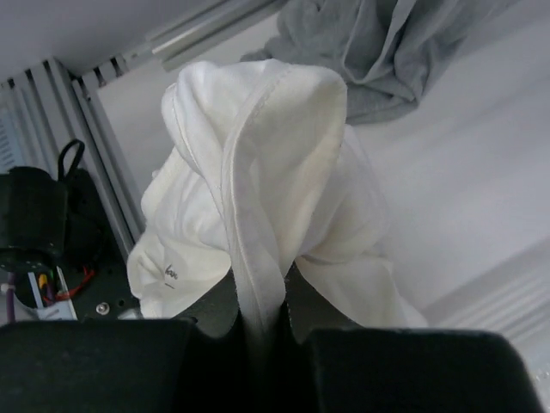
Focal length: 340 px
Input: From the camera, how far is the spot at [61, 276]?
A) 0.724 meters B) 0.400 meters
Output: B)
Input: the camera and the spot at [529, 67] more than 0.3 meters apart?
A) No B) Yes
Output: B)
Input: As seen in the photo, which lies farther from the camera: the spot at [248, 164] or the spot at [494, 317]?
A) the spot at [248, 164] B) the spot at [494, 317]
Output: B)
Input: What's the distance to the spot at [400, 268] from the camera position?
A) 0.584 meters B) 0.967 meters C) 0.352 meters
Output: C)
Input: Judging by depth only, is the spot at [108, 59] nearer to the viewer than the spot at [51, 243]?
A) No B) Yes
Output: A)
